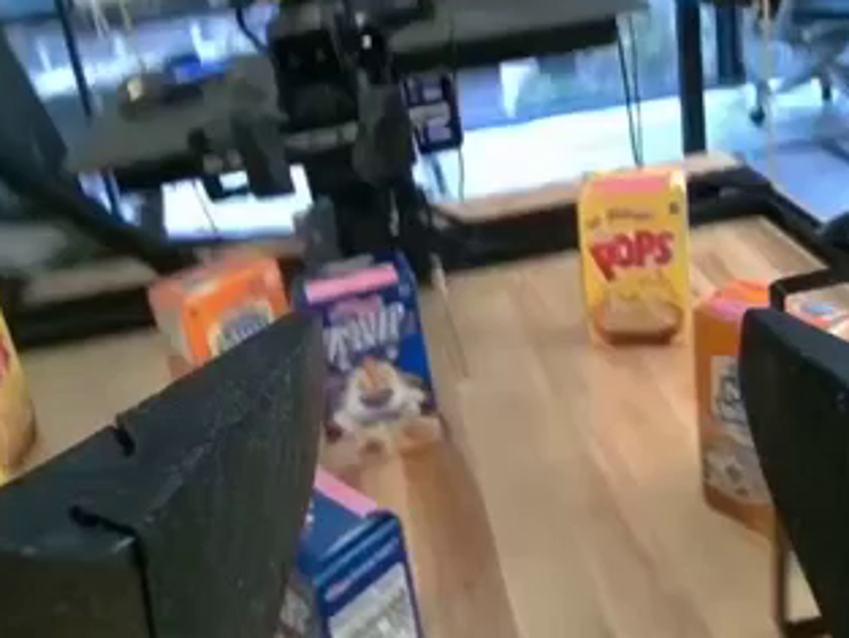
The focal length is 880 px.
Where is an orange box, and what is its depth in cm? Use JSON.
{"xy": [215, 302], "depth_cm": 55.3}
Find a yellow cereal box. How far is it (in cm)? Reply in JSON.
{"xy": [633, 202], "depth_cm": 61.2}
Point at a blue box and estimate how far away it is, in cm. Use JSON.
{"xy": [362, 291], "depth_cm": 52.4}
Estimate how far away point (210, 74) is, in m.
1.449
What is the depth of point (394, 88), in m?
0.589
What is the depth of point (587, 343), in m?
0.661
